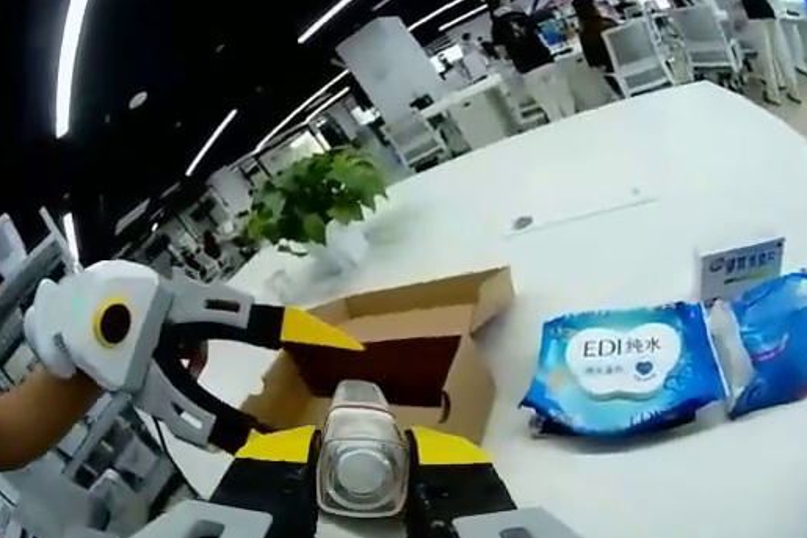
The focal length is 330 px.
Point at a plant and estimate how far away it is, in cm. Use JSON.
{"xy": [325, 189], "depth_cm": 73.8}
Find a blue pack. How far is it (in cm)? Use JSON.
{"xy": [618, 372], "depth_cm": 20.2}
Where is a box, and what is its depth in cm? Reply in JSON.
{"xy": [422, 356], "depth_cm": 32.4}
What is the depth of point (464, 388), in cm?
25.8
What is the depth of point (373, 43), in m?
4.589
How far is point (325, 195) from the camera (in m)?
0.739
